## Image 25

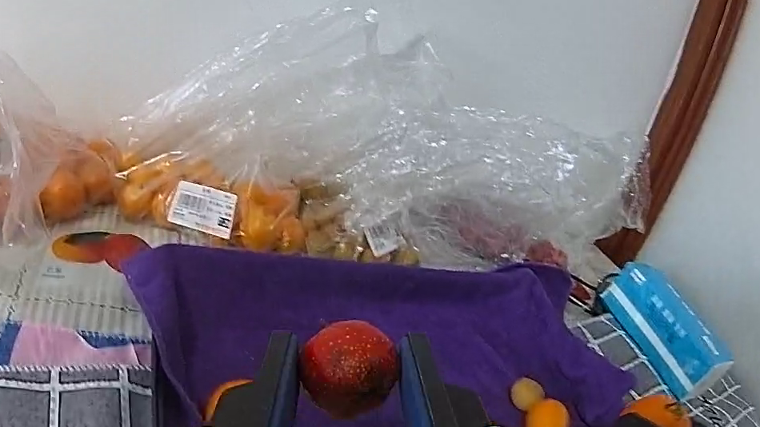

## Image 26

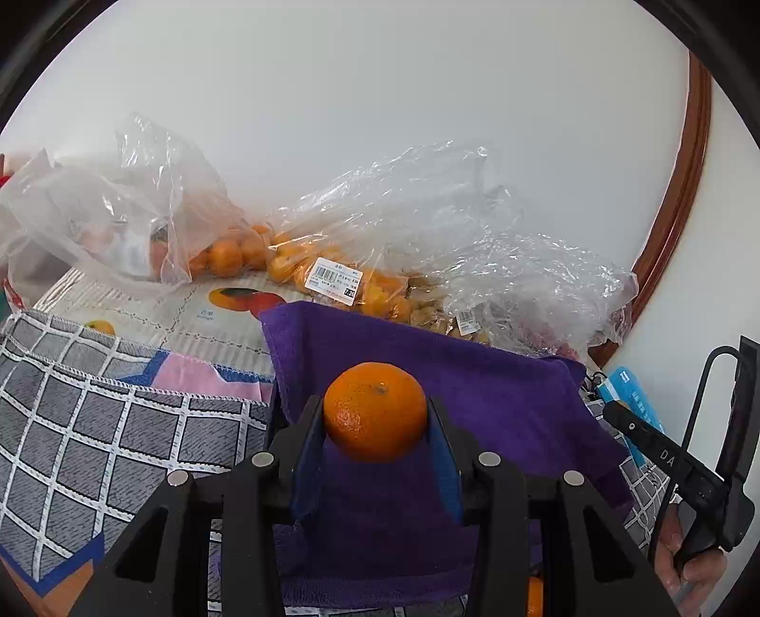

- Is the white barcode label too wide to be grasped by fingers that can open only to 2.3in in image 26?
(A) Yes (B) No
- B
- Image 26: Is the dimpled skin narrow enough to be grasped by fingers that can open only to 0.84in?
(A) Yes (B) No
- B
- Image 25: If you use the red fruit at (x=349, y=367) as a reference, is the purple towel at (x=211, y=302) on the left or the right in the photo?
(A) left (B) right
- A
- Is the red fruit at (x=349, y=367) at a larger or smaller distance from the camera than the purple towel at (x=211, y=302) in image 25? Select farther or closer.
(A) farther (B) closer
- B
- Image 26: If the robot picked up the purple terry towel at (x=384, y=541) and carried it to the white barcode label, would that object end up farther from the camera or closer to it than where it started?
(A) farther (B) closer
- A
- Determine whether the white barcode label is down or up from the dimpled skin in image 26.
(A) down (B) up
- B
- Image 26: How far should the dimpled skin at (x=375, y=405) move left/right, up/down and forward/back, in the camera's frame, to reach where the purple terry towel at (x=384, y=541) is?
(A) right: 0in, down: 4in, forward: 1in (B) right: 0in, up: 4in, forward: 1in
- A
